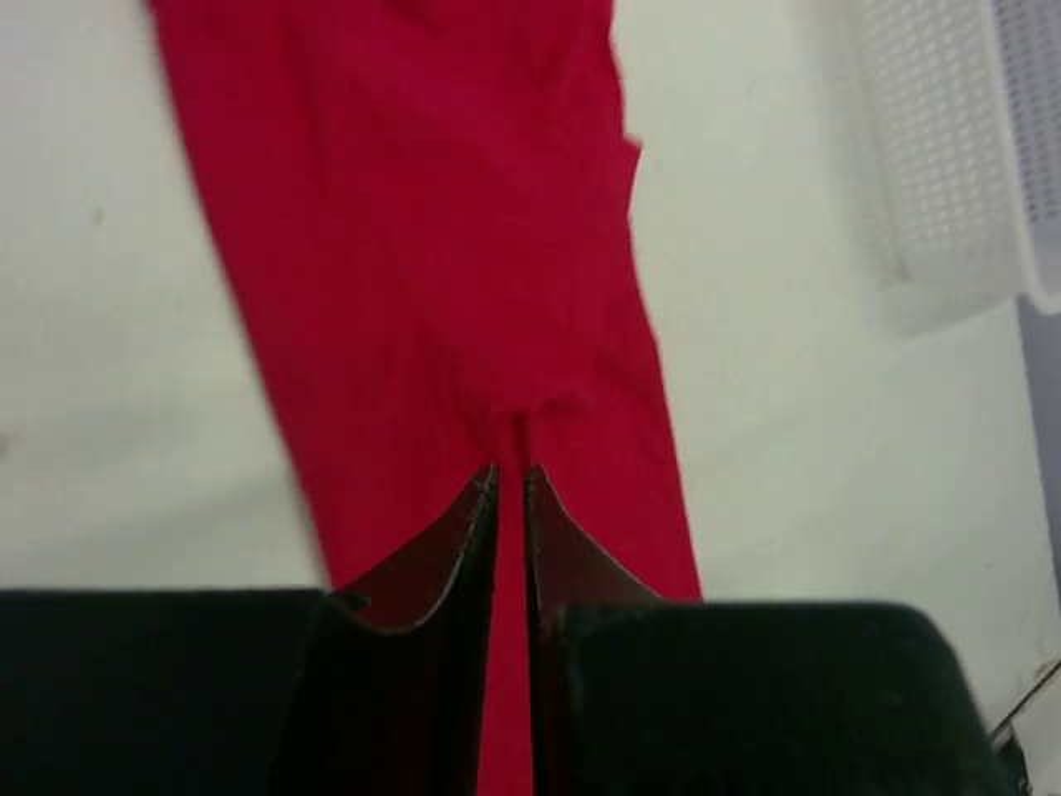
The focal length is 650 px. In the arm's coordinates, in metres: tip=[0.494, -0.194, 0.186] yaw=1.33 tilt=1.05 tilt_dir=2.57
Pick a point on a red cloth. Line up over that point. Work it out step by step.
Red cloth: pixel (415, 166)
Going straight down, the gripper lands at: (332, 494)
Error right in the image ≈ 0.027 m
Error up in the image ≈ 0.154 m
Image right, in the arm's axes = (cos(yaw), sin(yaw)) = (cos(1.33), sin(1.33)) = (0.238, 0.971)
Image up, in the arm's axes = (-sin(yaw), cos(yaw)) = (-0.971, 0.238)
Move = error right × image right + error up × image up = 0.027 × (0.238, 0.971) + 0.154 × (-0.971, 0.238) = (-0.143, 0.063) m
Goal = tip + move = (0.494, -0.194) + (-0.143, 0.063) = (0.351, -0.131) m
Length of the move = √((-0.143)² + 0.063²) = 0.156 m
Lined up to begin with (within 0.02 m)? 0.156 ≥ 0.02, so no
